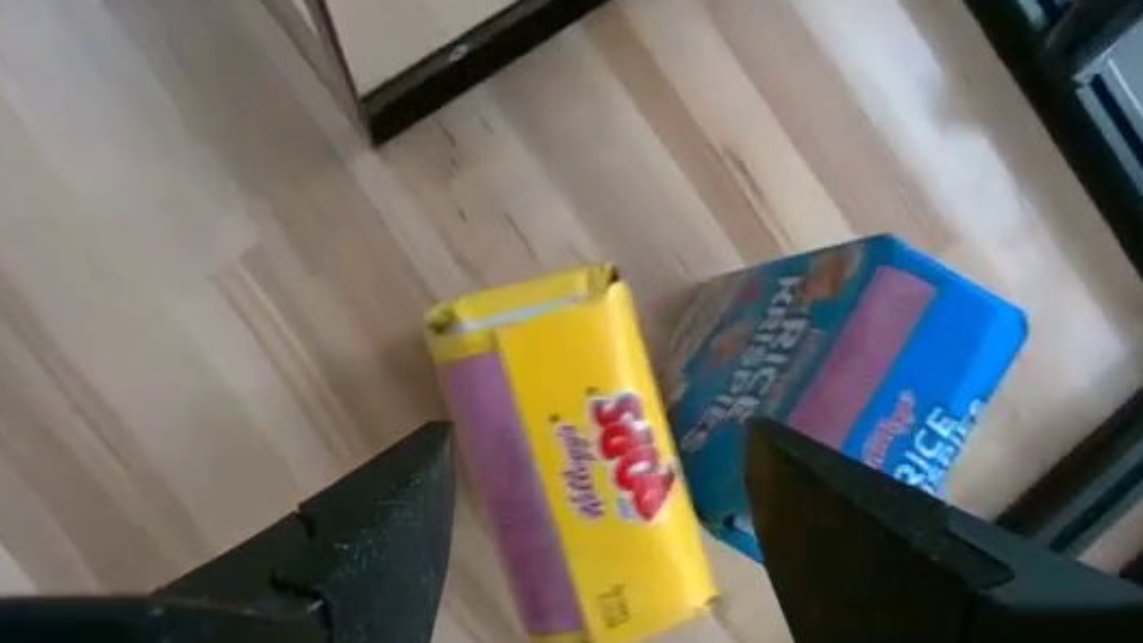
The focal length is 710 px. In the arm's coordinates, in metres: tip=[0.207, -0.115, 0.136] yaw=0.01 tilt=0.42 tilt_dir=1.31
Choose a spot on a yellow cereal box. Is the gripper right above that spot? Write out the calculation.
Yellow cereal box: at (572, 487)
Going straight down, the gripper lands at: (574, 426)
Error right in the image ≈ 0.000 m
Error up in the image ≈ -0.012 m
Image right, in the arm's axes = (cos(yaw), sin(yaw)) = (cos(0.01), sin(0.01)) = (1.000, 0.010)
Image up, in the arm's axes = (-sin(yaw), cos(yaw)) = (-0.010, 1.000)
Move = error right * image right + error up * image up = 0.000 * (1.000, 0.010) + (-0.012) * (-0.010, 1.000) = (0.000, -0.012) m
New position = tip + move = (0.207, -0.115) + (0.000, -0.012) = (0.207, -0.127) m
Length of the move = sqrt(0.000^2 + (-0.012)^2) = 0.012 m
Lined up (within 0.02 m)? 0.012 < 0.02, so yes
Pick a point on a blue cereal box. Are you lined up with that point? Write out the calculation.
Blue cereal box: at (855, 379)
Going straight down, the gripper lands at: (574, 426)
Error right in the image ≈ 0.055 m
Error up in the image ≈ 0.009 m
Image right, in the arm's axes = (cos(yaw), sin(yaw)) = (cos(0.01), sin(0.01)) = (1.000, 0.010)
Image up, in the arm's axes = (-sin(yaw), cos(yaw)) = (-0.010, 1.000)
Move = error right * image right + error up * image up = 0.055 * (1.000, 0.010) + 0.009 * (-0.010, 1.000) = (0.055, 0.010) m
New position = tip + move = (0.207, -0.115) + (0.055, 0.010) = (0.262, -0.105) m
Length of the move = sqrt(0.055^2 + 0.010^2) = 0.056 m
Lined up (within 0.02 m)? 0.056 >= 0.02, so no
